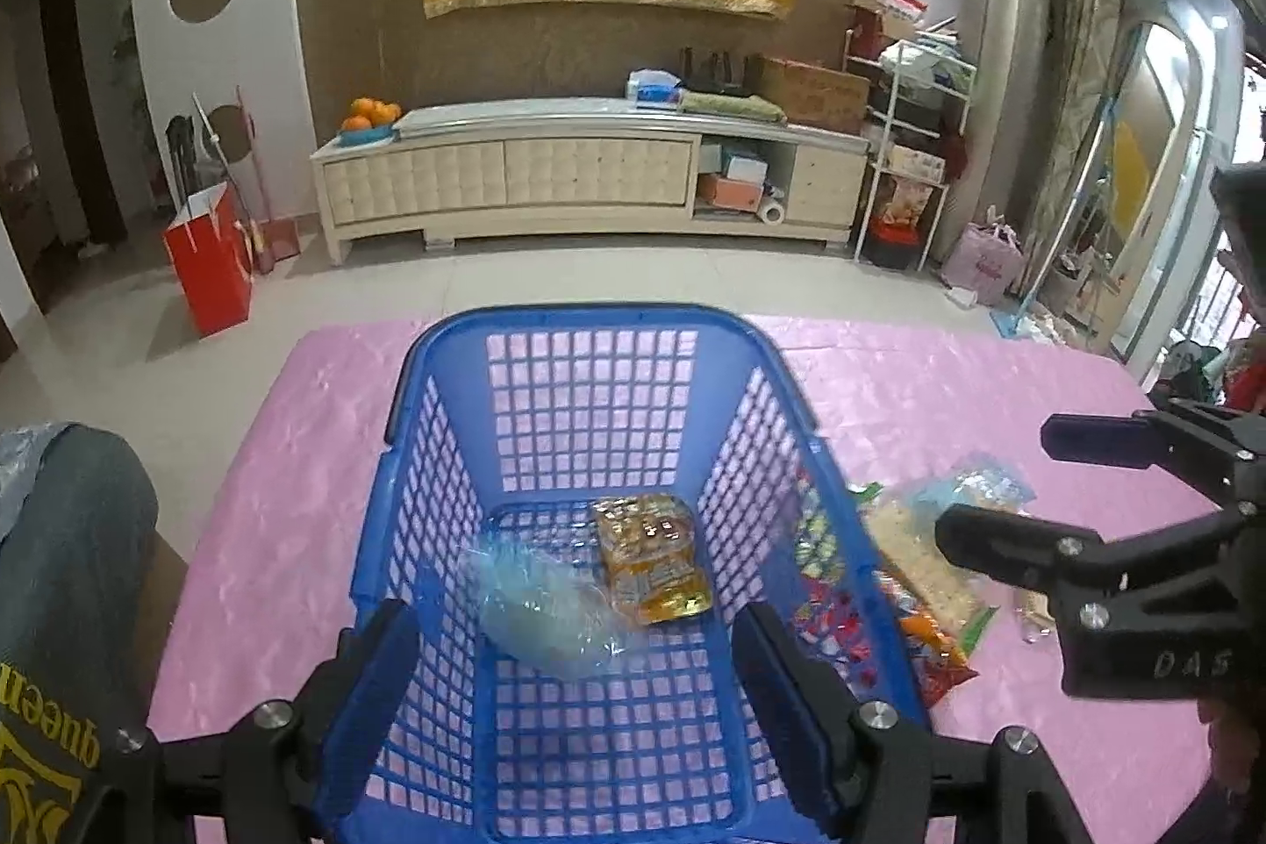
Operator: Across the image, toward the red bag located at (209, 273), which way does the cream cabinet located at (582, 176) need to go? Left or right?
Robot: Left
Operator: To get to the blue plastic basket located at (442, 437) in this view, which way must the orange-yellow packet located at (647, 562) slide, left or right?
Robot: Left
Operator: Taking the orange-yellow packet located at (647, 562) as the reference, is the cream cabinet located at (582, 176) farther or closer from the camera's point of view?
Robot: Farther
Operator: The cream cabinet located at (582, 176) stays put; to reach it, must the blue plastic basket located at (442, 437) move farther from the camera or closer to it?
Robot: Farther
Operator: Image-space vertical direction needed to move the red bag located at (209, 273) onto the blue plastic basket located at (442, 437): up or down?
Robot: Down
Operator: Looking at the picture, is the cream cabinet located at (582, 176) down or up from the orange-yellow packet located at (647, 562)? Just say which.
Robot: Up
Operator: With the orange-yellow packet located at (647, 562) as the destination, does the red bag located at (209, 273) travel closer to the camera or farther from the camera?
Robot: Closer
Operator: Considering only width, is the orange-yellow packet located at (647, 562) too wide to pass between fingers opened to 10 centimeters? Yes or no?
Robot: No
